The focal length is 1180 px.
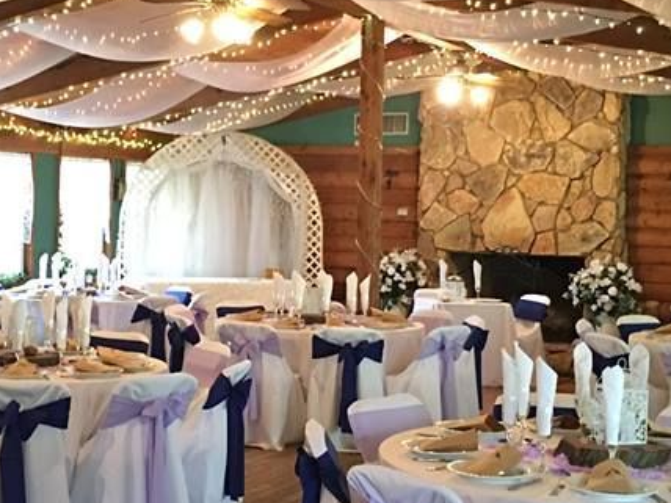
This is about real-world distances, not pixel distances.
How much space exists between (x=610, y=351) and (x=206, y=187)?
7.66 metres

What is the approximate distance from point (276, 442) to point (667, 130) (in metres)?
6.13

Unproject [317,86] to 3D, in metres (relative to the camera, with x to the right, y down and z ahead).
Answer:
(-0.17, -1.54, 11.01)

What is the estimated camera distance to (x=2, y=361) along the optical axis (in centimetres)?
506

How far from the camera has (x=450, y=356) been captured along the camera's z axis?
7.10 metres

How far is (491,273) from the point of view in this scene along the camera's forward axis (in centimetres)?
1189

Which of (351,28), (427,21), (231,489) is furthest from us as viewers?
(351,28)

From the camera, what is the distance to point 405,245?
42.0 ft

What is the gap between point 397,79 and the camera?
11.4 meters

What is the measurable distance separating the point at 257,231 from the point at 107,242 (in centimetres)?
173

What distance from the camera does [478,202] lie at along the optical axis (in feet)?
40.1

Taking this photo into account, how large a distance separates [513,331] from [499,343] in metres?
0.18

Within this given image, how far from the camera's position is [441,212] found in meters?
12.4

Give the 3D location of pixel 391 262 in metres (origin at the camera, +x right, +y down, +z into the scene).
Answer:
(0.50, 0.10, 10.84)

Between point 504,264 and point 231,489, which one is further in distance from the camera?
point 504,264

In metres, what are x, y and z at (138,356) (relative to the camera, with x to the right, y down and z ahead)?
(-0.90, 0.48, 5.35)

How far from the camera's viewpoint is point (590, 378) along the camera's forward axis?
3894 mm

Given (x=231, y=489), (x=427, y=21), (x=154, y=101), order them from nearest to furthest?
(x=231, y=489) → (x=427, y=21) → (x=154, y=101)

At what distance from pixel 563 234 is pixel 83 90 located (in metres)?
4.91

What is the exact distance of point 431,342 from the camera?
22.7 ft

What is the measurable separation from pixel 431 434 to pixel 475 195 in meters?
8.52

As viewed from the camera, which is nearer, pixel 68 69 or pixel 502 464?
pixel 502 464

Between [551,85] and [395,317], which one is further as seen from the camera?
[551,85]
